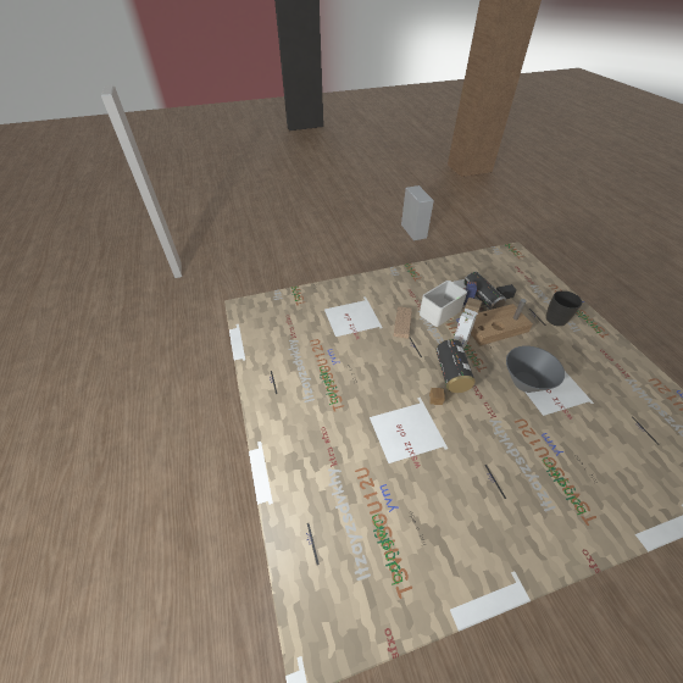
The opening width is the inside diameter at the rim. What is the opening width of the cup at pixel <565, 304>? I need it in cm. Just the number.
6.8
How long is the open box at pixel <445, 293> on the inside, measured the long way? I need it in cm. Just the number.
10.4
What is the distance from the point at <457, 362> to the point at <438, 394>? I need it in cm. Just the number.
8.9
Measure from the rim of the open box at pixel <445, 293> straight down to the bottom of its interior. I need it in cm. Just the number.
6.5
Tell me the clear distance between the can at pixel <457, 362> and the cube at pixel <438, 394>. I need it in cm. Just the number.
0.9
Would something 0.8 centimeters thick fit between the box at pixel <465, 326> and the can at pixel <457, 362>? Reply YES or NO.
YES
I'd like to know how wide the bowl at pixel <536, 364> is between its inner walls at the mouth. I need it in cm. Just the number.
12.5
